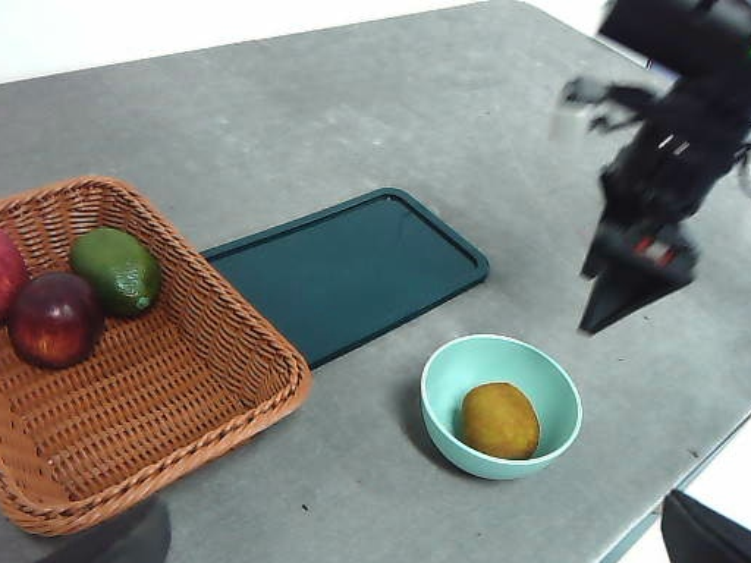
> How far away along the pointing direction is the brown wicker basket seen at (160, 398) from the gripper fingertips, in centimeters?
33.9 cm more.
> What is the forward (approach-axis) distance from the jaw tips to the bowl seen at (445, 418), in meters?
Something like 0.358 m.
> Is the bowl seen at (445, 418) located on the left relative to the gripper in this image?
nope
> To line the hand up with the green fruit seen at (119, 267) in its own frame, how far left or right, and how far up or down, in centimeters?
To center the green fruit seen at (119, 267) on the tool axis, the gripper moves 22.3 cm to the left and 4.4 cm down.
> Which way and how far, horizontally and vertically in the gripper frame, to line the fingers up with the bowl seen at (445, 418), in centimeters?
To center the bowl seen at (445, 418) on the tool axis, the gripper moves 1.9 cm to the right and 15.7 cm down.
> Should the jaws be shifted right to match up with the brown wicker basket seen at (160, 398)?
nope
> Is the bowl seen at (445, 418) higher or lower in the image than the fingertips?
The bowl seen at (445, 418) is higher in the image.
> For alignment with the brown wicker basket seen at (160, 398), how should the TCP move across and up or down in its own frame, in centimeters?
Move 18.9 cm to the left and 13.0 cm down.
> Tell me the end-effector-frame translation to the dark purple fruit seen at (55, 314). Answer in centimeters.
In the end effector's own frame, reaching the dark purple fruit seen at (55, 314) takes a move of 24.7 cm to the left, 6.3 cm down and 32.7 cm forward.
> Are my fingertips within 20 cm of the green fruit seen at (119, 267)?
nope
